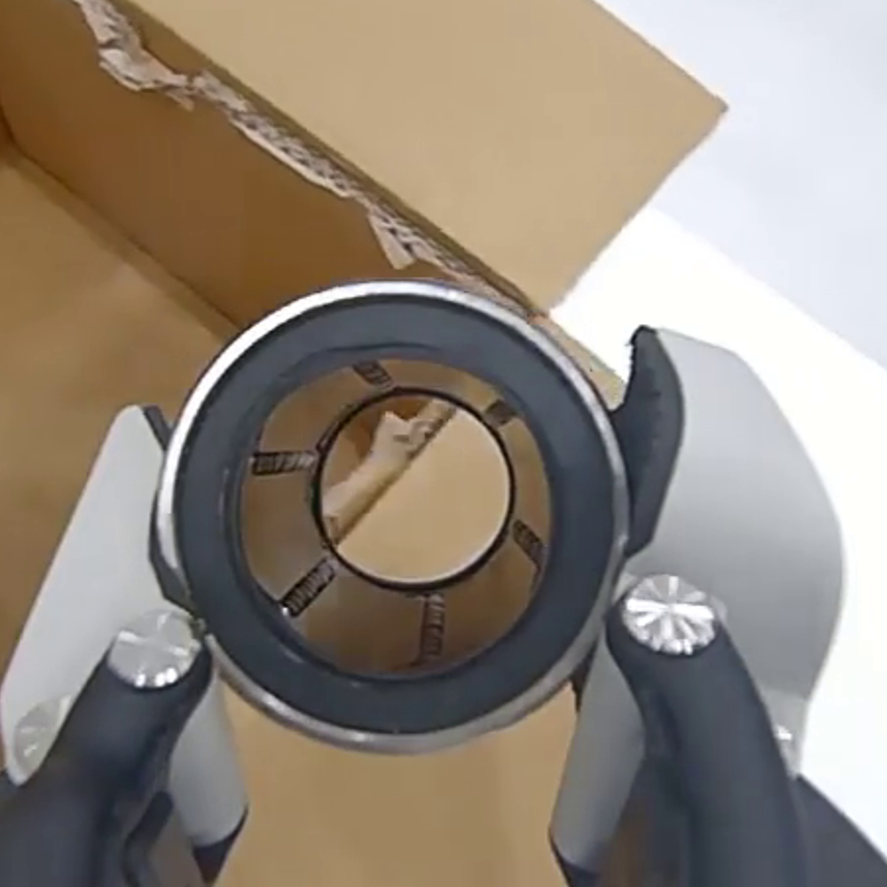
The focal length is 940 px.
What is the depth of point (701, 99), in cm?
33.6
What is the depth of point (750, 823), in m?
0.07
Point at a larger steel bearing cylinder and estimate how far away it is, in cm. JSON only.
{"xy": [390, 655], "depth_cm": 9.8}
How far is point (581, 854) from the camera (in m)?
0.09
